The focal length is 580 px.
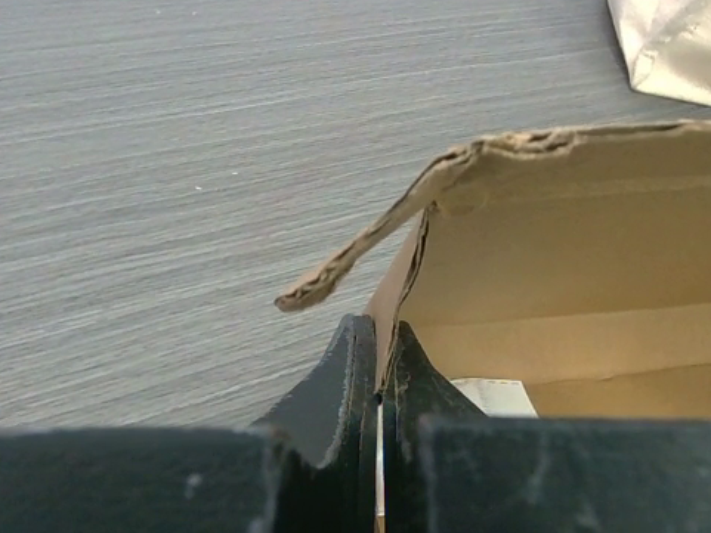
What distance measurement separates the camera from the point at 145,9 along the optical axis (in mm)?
364

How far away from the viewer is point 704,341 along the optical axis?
0.226m

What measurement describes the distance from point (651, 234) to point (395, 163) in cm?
17.5

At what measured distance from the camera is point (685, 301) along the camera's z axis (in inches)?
8.28

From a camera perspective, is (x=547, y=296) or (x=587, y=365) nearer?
(x=547, y=296)

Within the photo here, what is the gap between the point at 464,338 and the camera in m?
0.209

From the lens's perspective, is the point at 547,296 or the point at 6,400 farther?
the point at 6,400

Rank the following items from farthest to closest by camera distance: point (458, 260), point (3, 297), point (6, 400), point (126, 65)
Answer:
point (126, 65) > point (3, 297) > point (6, 400) > point (458, 260)

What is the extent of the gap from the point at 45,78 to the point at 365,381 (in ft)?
0.960

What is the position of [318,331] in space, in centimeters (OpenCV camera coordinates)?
(-1.4, 2.6, 23.3)

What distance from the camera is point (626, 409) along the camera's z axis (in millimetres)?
221

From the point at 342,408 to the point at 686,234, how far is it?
106 millimetres

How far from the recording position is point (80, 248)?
24.8 centimetres

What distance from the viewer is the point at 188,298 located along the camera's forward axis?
23.7cm

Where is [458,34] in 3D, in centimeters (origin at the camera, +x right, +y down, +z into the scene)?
(7.0, -15.6, 38.4)

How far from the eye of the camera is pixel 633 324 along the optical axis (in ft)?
0.709

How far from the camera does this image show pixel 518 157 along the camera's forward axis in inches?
3.34

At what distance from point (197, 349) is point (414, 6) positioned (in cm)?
29.5

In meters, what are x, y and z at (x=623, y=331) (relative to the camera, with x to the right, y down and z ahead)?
(0.103, 0.025, 0.218)

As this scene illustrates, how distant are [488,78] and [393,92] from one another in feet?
0.213

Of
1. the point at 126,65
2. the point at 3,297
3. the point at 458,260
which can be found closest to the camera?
the point at 458,260

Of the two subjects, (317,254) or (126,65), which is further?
(126,65)
